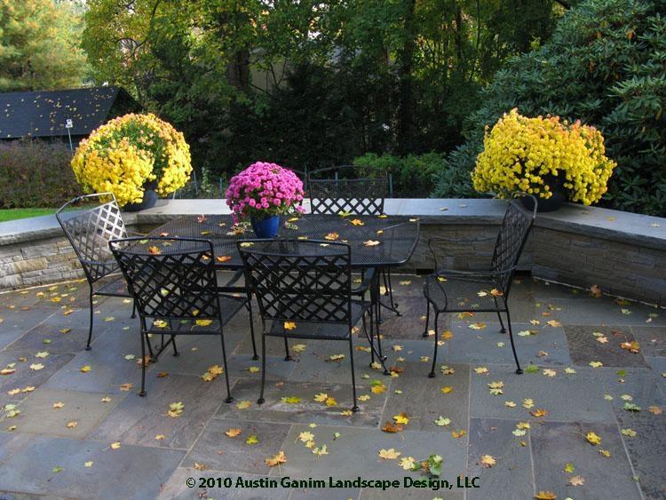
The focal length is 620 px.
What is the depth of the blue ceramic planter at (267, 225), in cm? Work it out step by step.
Opposite edges: (250, 221), (280, 221)
True size ≈ 19.1 cm
Apparent size = 280 - 250 = 30 px
Depth = focal length × true size / apparent size = 620 × 19.1 / 30 = 394.7 cm
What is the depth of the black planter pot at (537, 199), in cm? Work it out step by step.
Opposite edges: (524, 207), (563, 174)
True size ≈ 41.4 cm
Apparent size = √((563 - 524)² + (207 - 174)²) = 51 px
Depth = focal length × true size / apparent size = 620 × 41.4 / 51 = 503.3 cm
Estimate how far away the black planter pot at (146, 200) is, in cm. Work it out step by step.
Opposite edges: (125, 211), (155, 189)
True size ≈ 35.5 cm
Apparent size = √((155 - 125)² + (211 - 189)²) = 37 px
Depth = focal length × true size / apparent size = 620 × 35.5 / 37 = 594.9 cm
